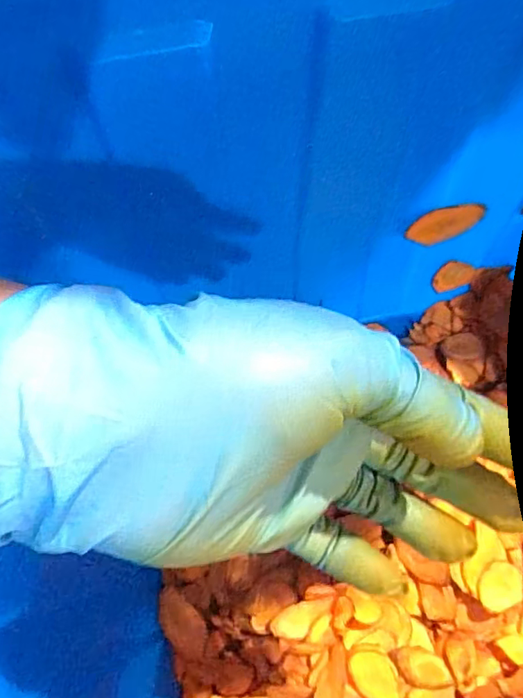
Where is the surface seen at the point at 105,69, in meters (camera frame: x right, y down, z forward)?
(-0.082, -0.146, 0.270)

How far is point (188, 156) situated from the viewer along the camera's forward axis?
33.5 cm

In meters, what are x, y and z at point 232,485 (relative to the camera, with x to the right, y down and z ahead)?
(-0.007, 0.031, 0.117)

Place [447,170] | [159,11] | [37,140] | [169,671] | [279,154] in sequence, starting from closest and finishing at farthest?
[159,11], [37,140], [279,154], [447,170], [169,671]

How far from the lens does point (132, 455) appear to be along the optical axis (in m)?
0.110

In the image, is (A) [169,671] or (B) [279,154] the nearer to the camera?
(B) [279,154]

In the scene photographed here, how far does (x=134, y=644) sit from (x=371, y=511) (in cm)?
30.4

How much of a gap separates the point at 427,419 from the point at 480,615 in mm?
366

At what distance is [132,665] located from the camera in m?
0.393

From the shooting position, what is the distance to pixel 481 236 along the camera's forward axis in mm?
499

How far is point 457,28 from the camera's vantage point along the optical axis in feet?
0.934

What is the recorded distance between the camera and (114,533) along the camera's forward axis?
0.382ft

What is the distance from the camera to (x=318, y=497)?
16.4 cm

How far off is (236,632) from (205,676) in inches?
1.99

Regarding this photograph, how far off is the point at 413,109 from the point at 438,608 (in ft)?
1.243

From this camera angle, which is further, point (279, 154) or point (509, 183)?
point (509, 183)

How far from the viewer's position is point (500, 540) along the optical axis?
427mm

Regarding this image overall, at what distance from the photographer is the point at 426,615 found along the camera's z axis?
1.381 ft

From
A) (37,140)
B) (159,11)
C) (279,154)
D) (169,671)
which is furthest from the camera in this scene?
(169,671)

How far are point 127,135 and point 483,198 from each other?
0.979ft

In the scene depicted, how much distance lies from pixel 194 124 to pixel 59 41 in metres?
0.086

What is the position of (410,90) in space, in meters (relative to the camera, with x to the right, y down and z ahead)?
(0.094, -0.162, 0.325)

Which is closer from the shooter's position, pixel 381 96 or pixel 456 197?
pixel 381 96
